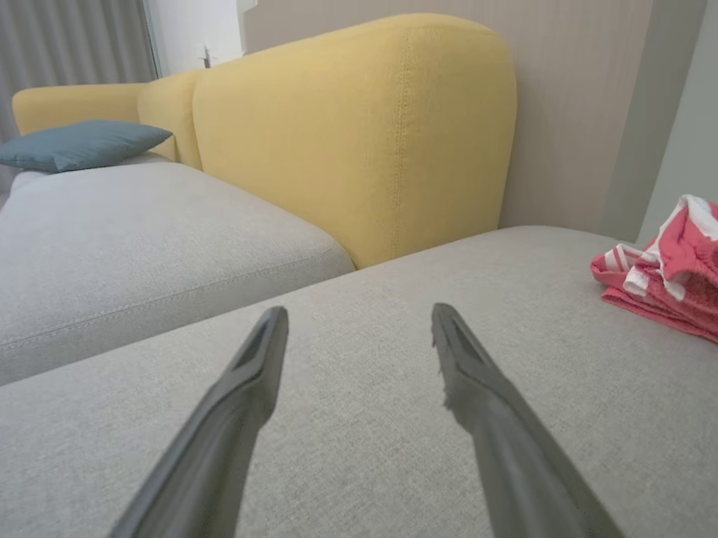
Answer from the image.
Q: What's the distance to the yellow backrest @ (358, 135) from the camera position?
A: 0.594 m.
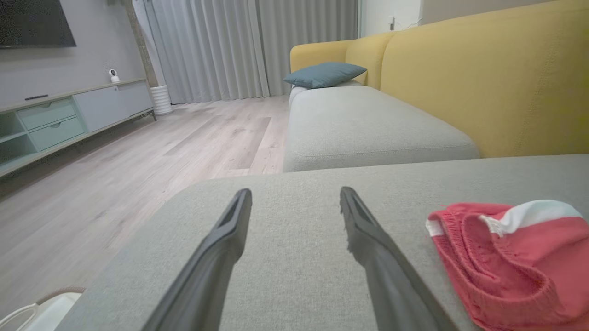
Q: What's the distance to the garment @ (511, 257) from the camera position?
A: 0.181 m.
